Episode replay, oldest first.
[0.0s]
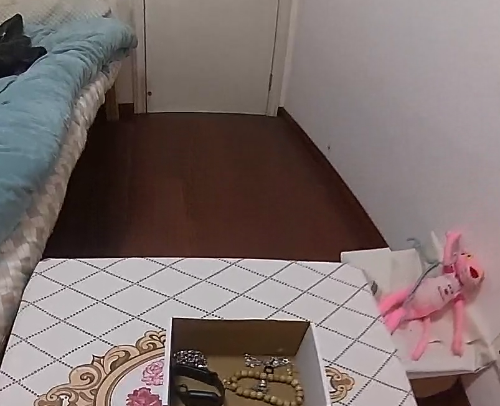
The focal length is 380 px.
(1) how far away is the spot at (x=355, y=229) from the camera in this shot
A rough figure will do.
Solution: 1.6 meters.
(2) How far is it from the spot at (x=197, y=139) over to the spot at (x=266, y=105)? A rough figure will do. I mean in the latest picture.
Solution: 0.7 meters.
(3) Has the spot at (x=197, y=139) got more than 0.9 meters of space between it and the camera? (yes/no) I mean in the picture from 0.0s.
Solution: Yes.
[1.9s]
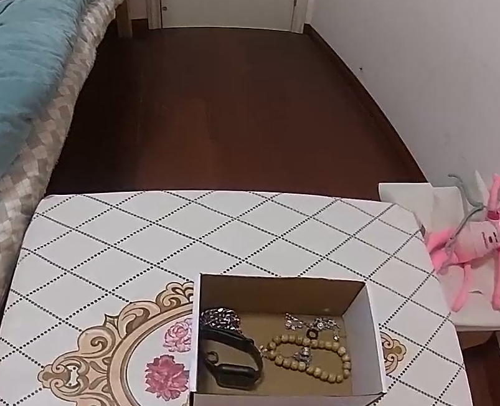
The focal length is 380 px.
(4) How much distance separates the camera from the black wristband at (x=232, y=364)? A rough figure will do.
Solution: 0.3 meters.
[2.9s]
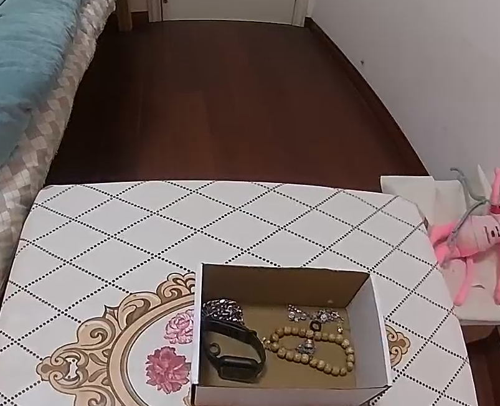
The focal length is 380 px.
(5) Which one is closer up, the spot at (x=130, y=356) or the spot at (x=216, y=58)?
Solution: The spot at (x=130, y=356).
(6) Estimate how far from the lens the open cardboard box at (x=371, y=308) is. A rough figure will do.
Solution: 0.4 meters.
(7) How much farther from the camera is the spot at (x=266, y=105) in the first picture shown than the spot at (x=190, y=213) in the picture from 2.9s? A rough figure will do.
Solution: 2.0 meters.
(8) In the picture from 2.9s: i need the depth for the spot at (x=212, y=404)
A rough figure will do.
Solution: 0.3 meters.
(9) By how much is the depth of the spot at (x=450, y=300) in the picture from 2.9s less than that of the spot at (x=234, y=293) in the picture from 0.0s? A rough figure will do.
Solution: 0.1 meters.
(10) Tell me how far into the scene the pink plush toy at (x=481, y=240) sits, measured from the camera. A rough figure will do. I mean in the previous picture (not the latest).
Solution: 0.8 meters.
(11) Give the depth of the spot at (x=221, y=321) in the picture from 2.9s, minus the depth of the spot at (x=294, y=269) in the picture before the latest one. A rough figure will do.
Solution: -0.1 meters.
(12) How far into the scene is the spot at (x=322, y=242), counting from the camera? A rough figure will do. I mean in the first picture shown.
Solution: 1.5 meters.
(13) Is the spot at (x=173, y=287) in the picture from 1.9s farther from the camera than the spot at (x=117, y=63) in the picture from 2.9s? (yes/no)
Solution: No.
